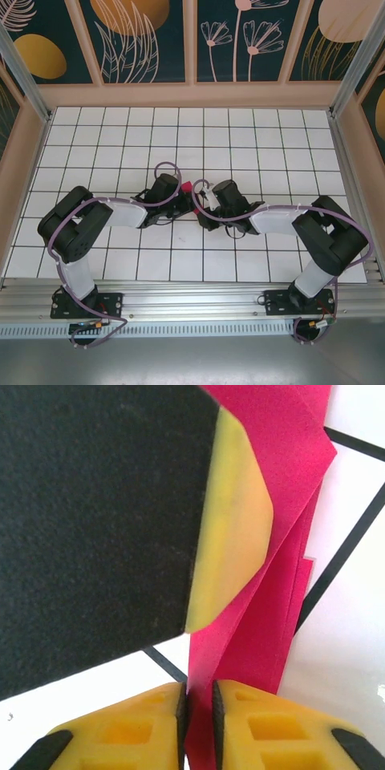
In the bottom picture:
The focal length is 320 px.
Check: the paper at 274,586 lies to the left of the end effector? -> No
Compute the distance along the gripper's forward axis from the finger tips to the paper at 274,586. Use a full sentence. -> Projected onto the approach axis, the distance from the fingertips to the paper at 274,586 comes to 2.1 cm.
